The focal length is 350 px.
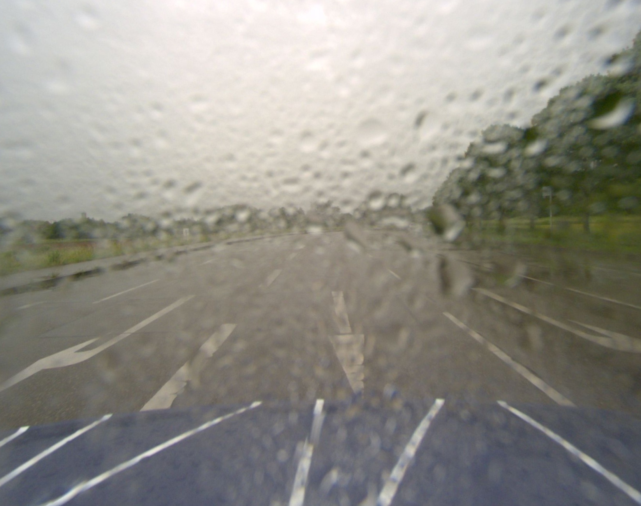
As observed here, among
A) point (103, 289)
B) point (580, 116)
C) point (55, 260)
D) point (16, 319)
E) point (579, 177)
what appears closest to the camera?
point (16, 319)

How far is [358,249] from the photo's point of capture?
19.9 m

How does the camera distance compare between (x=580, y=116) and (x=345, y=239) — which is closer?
(x=580, y=116)

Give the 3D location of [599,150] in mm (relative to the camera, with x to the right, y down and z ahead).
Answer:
(16859, -6199, 20886)

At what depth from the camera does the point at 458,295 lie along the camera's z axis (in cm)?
778

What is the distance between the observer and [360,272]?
36.9ft

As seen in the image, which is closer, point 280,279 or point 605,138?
point 280,279

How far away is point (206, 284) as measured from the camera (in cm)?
990

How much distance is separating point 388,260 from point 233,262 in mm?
6333

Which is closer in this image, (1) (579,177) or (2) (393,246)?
(2) (393,246)

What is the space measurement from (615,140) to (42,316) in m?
23.5

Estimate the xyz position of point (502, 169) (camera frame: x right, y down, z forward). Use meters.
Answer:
(16.95, -7.77, 32.30)

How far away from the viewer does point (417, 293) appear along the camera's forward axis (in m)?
8.08

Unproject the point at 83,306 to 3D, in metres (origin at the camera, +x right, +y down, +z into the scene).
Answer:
(-5.16, 1.15, 7.86)

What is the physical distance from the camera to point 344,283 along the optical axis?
9.37m

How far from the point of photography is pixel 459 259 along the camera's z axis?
14.3 metres

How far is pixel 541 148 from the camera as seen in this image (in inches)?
942

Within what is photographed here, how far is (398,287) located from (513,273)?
14.3 ft

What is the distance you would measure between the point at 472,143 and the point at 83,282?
44.6 metres

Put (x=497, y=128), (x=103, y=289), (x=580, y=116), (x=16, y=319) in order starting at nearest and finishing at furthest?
(x=16, y=319)
(x=103, y=289)
(x=580, y=116)
(x=497, y=128)

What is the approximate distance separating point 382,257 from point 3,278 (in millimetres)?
13463

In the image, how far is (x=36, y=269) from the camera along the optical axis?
12699 mm

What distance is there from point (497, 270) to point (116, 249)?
19728mm
